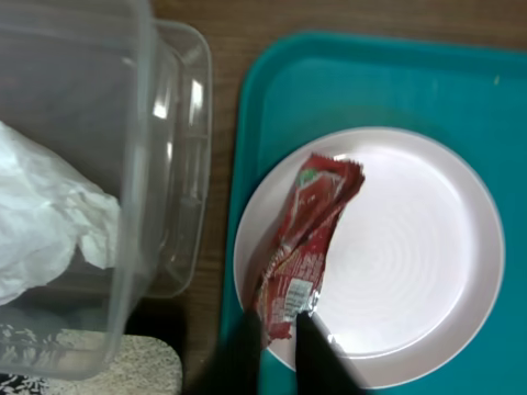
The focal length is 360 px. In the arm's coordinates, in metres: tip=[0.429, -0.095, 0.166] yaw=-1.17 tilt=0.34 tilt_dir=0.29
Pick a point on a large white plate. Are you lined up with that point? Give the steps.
Large white plate: pixel (413, 274)
Where the gripper would land: (269, 223)
Offset right in the picture ≈ 0.107 m
Offset up in the picture ≈ -0.041 m
Picture right, in the arm's axes = (cos(yaw), sin(yaw)) = (cos(-1.17), sin(-1.17)) = (0.390, -0.921)
Picture up, in the arm's axes = (-sin(yaw), cos(yaw)) = (0.921, 0.390)
Move = offset right × picture right + offset up × picture up = 0.107 × (0.390, -0.921) + (-0.041) × (0.921, 0.390) = (0.004, -0.115) m
Target = tip + move = (0.429, -0.095) + (0.004, -0.115) = (0.433, -0.210) m
Distance to move = √(0.004² + (-0.115)²) = 0.115 m
Lined up (within 0.02 m)? 0.115 ≥ 0.02, so no
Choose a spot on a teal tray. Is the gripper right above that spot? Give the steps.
Teal tray: pixel (525, 110)
Where the gripper would land: (269, 223)
Offset right in the picture ≈ 0.183 m
Offset up in the picture ≈ 0.081 m
Picture right, in the arm's axes = (cos(yaw), sin(yaw)) = (cos(-1.17), sin(-1.17)) = (0.390, -0.921)
Picture up, in the arm's axes = (-sin(yaw), cos(yaw)) = (0.921, 0.390)
Move = offset right × picture right + offset up × picture up = 0.183 × (0.390, -0.921) + 0.081 × (0.921, 0.390) = (0.146, -0.137) m
Target = tip + move = (0.429, -0.095) + (0.146, -0.137) = (0.575, -0.232) m
Distance to move = √(0.146² + (-0.137)²) = 0.200 m
Lined up (within 0.02 m)? 0.200 ≥ 0.02, so no
